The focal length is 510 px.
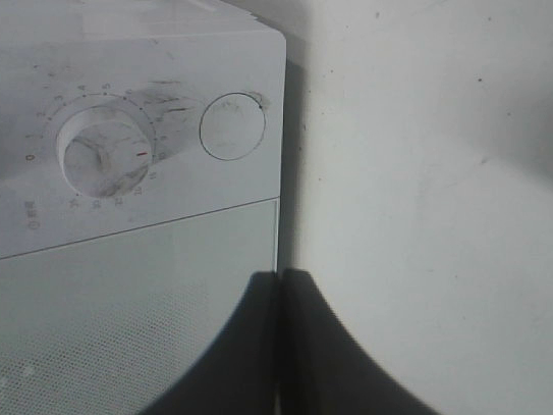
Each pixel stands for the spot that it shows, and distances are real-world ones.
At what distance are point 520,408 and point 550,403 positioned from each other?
1.4cm

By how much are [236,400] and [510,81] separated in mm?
134

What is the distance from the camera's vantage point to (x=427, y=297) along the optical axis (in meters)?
0.214

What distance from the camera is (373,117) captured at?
0.223 m

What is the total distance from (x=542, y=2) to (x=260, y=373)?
0.131m

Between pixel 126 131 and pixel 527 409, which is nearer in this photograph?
pixel 527 409

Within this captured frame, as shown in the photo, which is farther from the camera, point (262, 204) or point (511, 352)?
point (262, 204)

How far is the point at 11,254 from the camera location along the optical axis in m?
0.230

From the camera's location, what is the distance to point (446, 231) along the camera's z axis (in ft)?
0.642

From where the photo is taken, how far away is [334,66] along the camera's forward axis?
241 mm

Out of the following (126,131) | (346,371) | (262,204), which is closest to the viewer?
(346,371)

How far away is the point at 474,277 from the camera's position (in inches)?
7.40

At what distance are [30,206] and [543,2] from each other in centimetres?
20.8

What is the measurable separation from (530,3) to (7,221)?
21.4 centimetres

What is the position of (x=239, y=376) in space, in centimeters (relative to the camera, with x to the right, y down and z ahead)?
(-0.5, 2.4, 7.6)

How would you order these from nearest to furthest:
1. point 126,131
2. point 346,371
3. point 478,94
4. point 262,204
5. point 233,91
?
point 346,371, point 478,94, point 126,131, point 233,91, point 262,204

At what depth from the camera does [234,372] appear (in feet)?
0.253

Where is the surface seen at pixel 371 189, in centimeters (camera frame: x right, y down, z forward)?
(4.4, -0.8, 23.4)

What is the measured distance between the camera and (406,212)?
21.4cm

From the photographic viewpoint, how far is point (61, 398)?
0.280 m

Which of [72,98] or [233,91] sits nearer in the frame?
[72,98]

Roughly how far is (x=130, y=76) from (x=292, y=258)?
0.156 meters

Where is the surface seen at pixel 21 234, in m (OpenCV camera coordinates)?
(-0.112, 0.011, 0.228)
